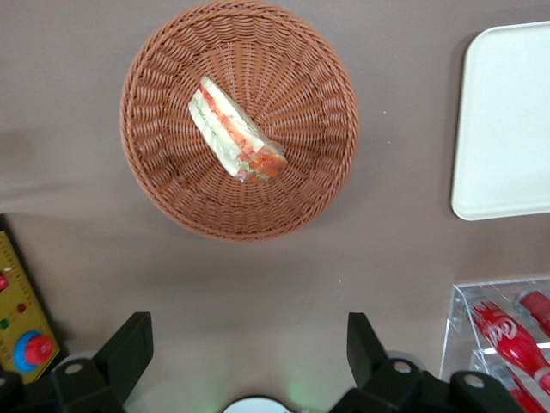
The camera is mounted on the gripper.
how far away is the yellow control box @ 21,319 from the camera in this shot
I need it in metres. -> Somewhere near 0.495 metres.
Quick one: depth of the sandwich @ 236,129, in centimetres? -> 36.0 centimetres or so.
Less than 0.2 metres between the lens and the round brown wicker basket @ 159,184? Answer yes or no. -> no
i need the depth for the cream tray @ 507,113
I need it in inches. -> Roughly 18.3 inches from the viewpoint.
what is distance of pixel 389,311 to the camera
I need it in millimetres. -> Approximately 583 millimetres.
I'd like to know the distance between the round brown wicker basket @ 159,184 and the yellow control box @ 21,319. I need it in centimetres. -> 30.4 centimetres or so.
